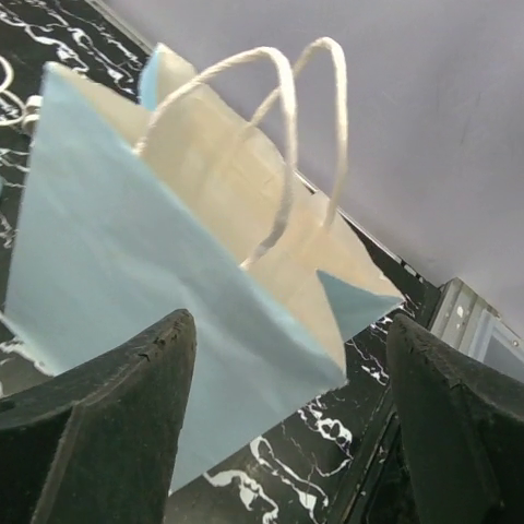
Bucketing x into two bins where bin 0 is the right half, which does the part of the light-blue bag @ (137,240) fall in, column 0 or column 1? Column 1
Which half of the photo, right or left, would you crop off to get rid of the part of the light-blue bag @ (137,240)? Left
